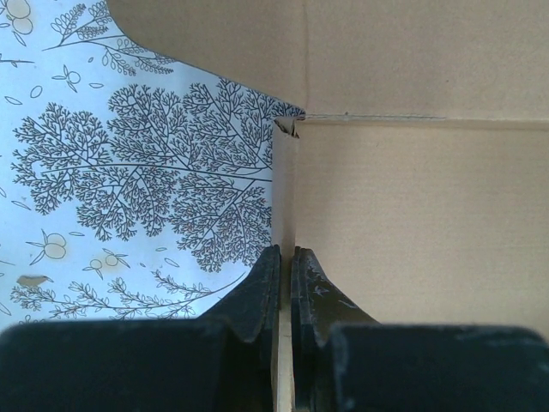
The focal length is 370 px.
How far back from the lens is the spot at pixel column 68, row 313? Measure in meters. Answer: I'd estimate 0.218m.
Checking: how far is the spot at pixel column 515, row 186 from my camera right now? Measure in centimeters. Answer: Roughly 19.9cm from the viewpoint.
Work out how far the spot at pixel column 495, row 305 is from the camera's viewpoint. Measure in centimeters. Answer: Depth: 22.1cm.
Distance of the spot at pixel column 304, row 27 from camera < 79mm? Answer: No.
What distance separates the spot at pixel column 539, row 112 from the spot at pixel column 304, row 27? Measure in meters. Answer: That's roughly 0.130m.
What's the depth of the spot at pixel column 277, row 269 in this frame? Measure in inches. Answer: Maybe 4.5in.
